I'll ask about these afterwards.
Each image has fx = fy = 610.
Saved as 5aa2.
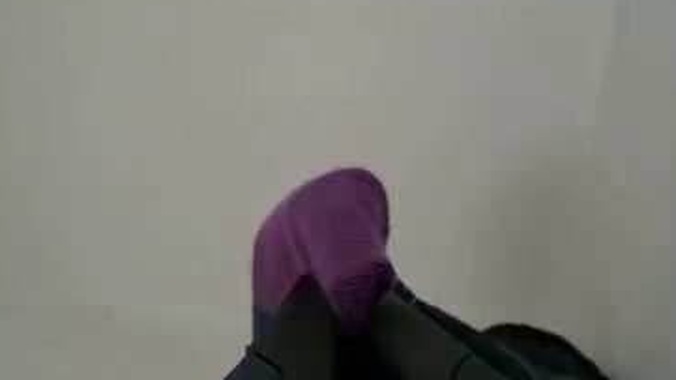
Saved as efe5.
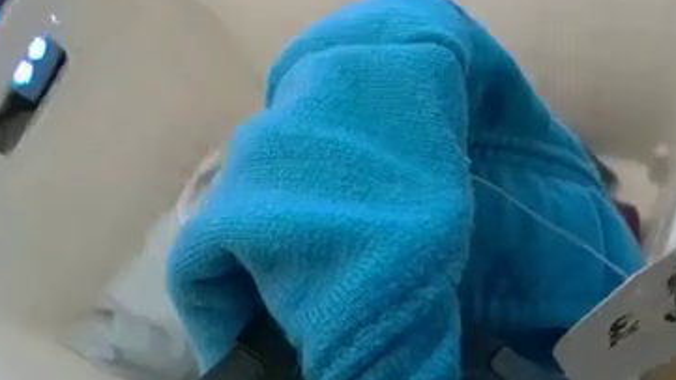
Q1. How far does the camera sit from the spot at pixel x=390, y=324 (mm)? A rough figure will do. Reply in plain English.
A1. 69 millimeters or so.

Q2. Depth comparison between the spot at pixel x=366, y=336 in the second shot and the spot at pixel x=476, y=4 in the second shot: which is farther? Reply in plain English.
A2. The spot at pixel x=476, y=4 in the second shot is further away.

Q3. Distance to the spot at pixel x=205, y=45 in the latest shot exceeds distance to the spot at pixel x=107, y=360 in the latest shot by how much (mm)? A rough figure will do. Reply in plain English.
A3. It's 73 millimeters farther away.

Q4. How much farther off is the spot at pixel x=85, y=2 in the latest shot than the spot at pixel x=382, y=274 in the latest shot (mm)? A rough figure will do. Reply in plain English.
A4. Roughly 326 millimeters.

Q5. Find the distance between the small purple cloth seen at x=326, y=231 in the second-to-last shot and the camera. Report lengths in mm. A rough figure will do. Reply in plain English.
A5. It's 101 millimeters away.

